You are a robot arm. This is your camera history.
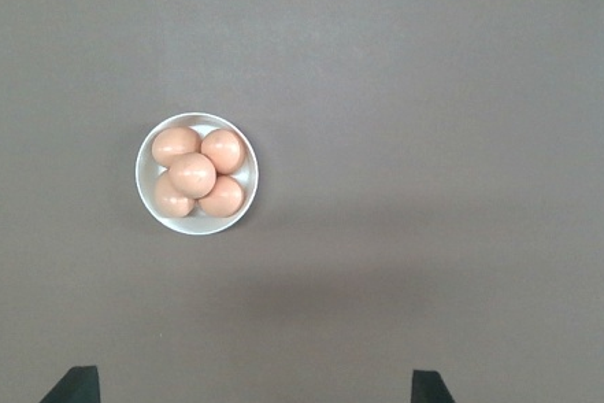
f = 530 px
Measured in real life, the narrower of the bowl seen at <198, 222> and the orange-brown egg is the orange-brown egg.
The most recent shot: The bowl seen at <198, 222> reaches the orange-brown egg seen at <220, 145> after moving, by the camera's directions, 27 millimetres right, 75 millimetres up and 25 millimetres back.
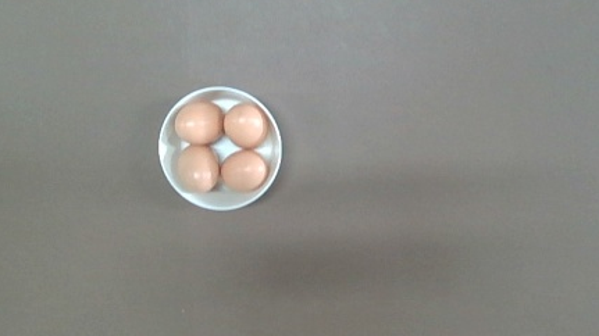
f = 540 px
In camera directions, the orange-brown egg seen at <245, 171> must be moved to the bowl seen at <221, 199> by 25 millimetres left, 28 millimetres down and 15 millimetres forward.
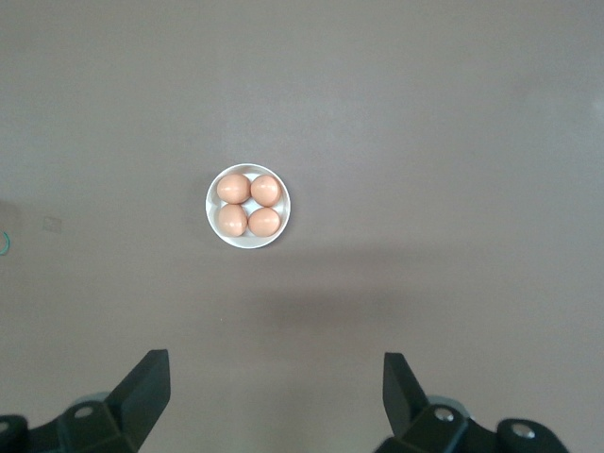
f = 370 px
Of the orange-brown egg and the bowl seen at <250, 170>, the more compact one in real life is the orange-brown egg.
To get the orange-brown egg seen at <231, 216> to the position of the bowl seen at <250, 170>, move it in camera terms 24 millimetres right, 68 millimetres up and 16 millimetres forward.
